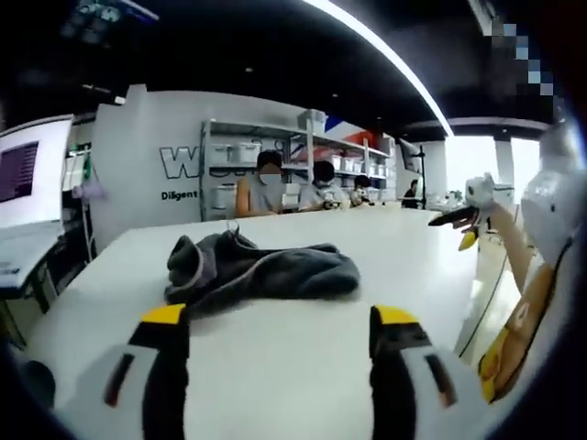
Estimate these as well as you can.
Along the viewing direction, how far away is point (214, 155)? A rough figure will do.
2.2m
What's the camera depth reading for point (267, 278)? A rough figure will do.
0.3m
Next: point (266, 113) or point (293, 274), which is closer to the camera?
point (293, 274)
